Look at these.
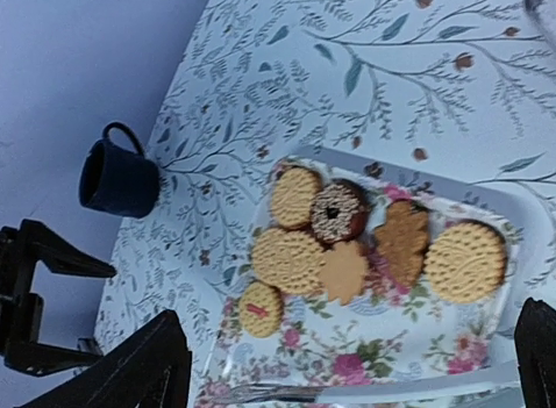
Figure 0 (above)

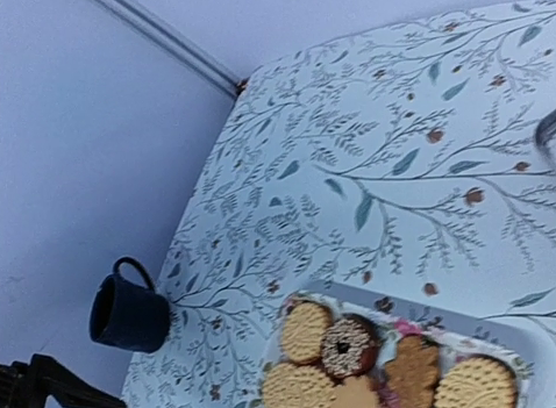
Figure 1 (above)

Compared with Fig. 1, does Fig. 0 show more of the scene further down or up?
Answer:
Down.
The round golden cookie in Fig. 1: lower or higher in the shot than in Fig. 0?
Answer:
Lower.
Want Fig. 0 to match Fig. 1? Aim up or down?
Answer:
Up.
